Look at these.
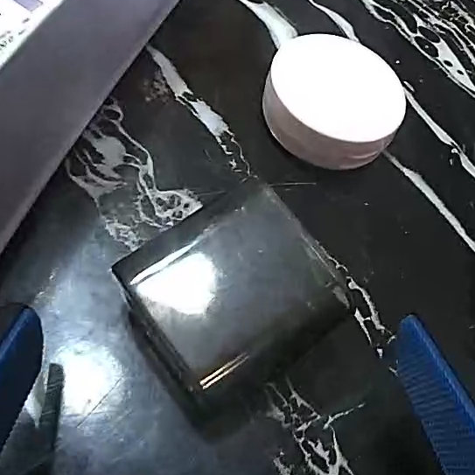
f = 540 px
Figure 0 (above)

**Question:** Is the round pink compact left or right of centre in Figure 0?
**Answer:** Right

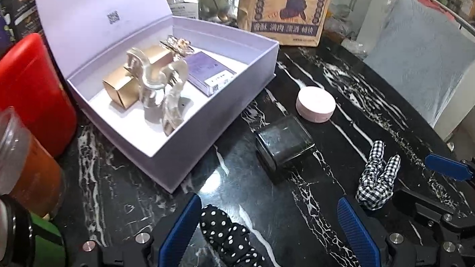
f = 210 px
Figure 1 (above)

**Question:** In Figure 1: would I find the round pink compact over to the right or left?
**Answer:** Right

